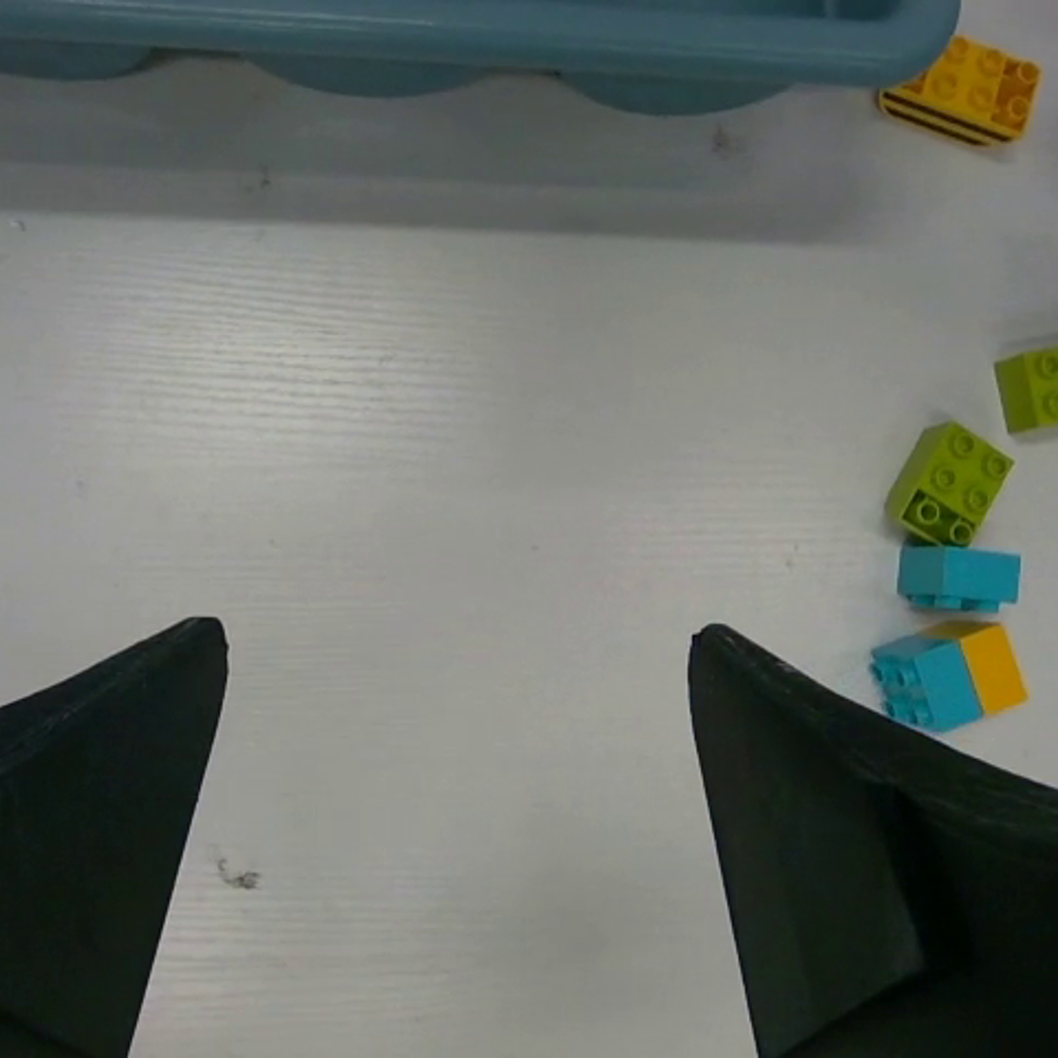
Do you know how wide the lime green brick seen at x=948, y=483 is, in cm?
around 3.6 cm
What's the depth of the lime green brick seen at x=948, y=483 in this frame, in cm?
around 34.0 cm
